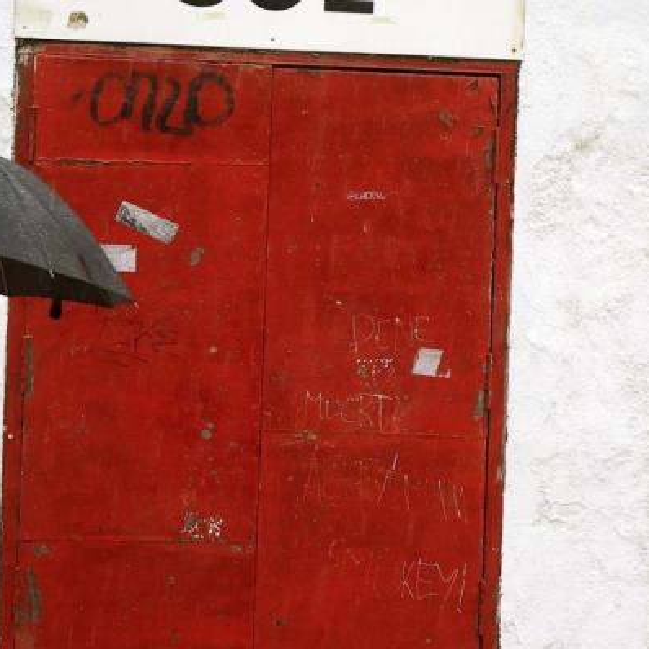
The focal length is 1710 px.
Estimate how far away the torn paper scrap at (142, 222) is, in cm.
522.7
